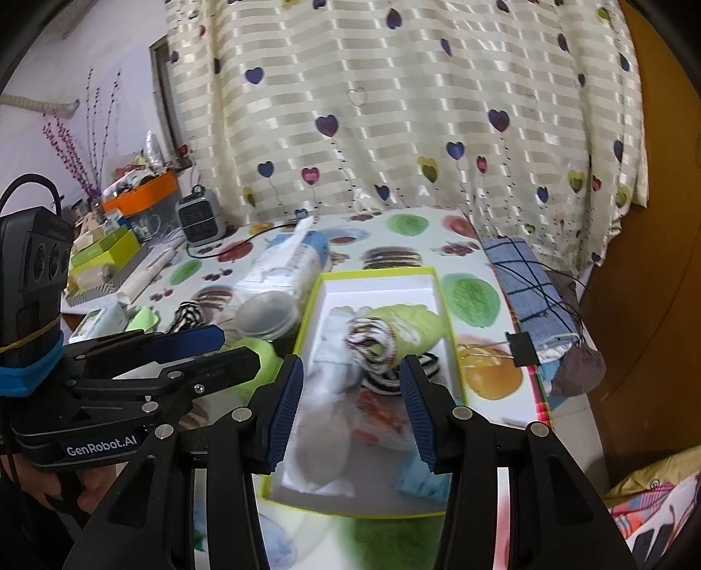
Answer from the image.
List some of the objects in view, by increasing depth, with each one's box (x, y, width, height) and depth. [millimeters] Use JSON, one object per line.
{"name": "white box with yellow rim", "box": [262, 267, 205, 251], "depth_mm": 166}
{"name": "clear plastic bag", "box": [352, 388, 64, 63], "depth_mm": 185}
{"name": "rolled green cloth", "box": [346, 304, 101, 70], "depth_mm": 201}
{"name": "black and white striped cloth", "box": [361, 353, 79, 42], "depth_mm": 201}
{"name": "round clear plastic container", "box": [234, 291, 67, 67], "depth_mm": 264}
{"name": "white and blue tissue pack", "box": [234, 217, 97, 89], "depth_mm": 317}
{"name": "blue plaid cloth", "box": [483, 238, 96, 115], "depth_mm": 513}
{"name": "clear storage box with orange lid", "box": [103, 171, 78, 74], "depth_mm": 667}

